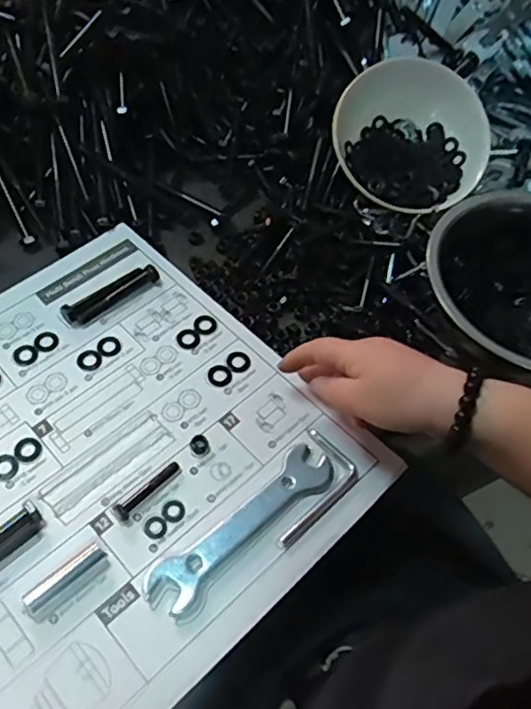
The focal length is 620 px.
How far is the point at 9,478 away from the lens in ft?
1.401

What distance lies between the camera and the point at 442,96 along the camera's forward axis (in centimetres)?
56.5

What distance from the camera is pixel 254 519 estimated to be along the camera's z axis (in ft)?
1.398

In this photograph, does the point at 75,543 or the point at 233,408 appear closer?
the point at 75,543

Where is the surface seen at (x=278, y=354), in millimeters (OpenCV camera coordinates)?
(10, 0, 514)

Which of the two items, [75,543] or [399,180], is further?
[399,180]

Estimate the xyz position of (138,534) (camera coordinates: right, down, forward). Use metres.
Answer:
(-0.086, 0.122, 0.416)

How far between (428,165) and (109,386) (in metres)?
0.344

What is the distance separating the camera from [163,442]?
457mm

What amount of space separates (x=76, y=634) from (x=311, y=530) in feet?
0.543

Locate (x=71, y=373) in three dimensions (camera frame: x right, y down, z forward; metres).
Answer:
(-0.154, 0.015, 0.482)

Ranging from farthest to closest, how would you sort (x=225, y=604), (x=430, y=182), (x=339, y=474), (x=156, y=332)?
(x=430, y=182)
(x=156, y=332)
(x=339, y=474)
(x=225, y=604)

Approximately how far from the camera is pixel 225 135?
626 millimetres

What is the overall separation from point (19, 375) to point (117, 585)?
184 millimetres

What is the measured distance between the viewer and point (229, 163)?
2.068 feet

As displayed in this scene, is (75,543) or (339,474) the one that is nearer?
(75,543)

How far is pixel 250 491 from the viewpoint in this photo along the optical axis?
1.433 ft

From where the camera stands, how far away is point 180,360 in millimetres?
498

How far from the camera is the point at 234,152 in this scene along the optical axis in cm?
62.5

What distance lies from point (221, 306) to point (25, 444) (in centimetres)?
19.6

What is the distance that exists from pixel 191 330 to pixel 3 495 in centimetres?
19.4

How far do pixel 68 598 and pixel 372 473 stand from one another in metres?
0.224

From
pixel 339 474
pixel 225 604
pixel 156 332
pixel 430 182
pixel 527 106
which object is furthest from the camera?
pixel 527 106
